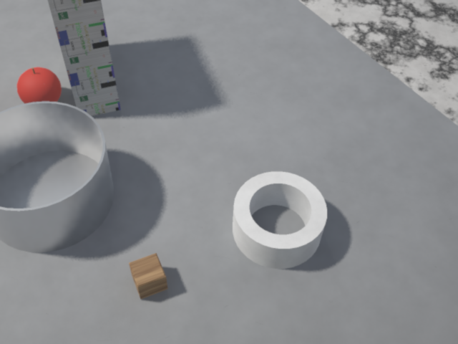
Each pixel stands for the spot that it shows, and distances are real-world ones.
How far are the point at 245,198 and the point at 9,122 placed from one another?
1.051 ft

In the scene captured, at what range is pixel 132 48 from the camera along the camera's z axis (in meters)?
0.920

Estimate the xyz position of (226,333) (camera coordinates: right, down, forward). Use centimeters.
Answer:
(-0.3, 18.2, 61.7)

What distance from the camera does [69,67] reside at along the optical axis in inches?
29.05

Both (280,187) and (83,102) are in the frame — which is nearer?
(280,187)

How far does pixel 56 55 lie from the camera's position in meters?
0.903

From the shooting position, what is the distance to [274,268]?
26.37 inches

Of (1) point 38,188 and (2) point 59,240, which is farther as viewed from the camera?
(1) point 38,188

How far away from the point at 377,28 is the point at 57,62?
143.8 cm

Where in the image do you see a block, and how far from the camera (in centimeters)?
(148, 276), 62.2 centimeters

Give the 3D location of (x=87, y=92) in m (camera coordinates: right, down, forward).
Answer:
(-0.202, -0.113, 0.782)

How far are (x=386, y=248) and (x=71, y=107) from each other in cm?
43.9

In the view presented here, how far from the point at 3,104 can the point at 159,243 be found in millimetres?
351

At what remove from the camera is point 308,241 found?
64.0 centimetres

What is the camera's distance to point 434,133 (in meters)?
0.817

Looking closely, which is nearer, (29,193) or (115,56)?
(29,193)

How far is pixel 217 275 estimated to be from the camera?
0.662 meters

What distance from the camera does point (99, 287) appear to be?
64.8cm
